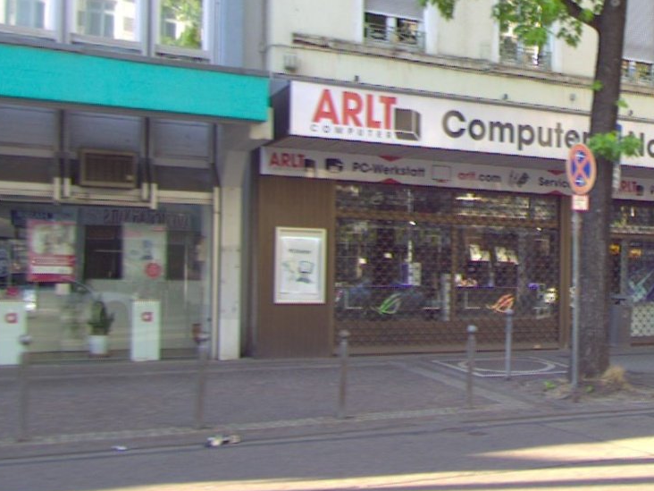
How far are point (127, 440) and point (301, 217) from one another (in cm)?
603

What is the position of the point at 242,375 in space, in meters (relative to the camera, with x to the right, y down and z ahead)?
(-1.18, 1.82, 13.33)

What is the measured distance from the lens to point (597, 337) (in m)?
11.2

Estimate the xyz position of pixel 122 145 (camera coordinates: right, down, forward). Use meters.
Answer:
(-3.01, -1.46, 14.39)

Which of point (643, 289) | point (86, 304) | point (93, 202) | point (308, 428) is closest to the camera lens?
point (308, 428)

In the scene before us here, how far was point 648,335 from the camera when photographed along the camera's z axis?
56.5 feet

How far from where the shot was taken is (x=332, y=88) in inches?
579

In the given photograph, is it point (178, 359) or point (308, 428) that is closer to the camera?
point (308, 428)

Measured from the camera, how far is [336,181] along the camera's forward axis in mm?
14631

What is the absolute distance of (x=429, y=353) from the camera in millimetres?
15106

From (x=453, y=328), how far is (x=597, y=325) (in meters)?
4.24

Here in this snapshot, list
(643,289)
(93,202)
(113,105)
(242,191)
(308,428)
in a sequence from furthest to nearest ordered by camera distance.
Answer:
(643,289) > (242,191) > (93,202) > (113,105) > (308,428)

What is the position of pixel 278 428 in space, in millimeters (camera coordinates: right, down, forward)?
(-471, 1839, 9426)

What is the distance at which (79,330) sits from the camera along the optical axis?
15.9m

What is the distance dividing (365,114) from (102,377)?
16.9 ft

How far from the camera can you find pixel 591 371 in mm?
11149

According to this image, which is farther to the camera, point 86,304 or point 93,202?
point 86,304

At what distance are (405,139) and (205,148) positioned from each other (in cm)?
340

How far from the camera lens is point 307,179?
14465 millimetres

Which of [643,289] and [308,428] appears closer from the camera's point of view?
[308,428]

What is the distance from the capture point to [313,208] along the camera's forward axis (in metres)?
14.5

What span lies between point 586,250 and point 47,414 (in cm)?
672

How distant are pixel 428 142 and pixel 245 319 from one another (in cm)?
418
